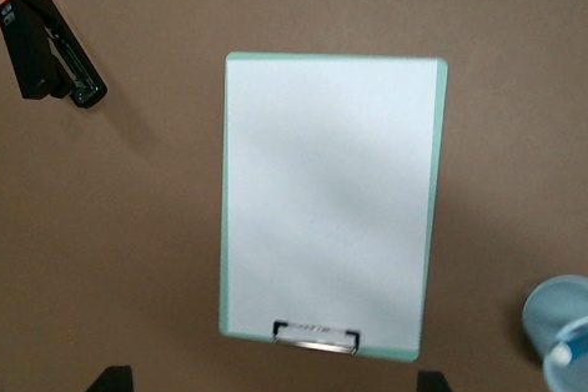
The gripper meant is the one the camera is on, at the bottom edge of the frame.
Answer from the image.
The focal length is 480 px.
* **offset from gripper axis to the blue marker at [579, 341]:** Right 26 cm, then down 9 cm
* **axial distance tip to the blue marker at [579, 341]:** 26 cm
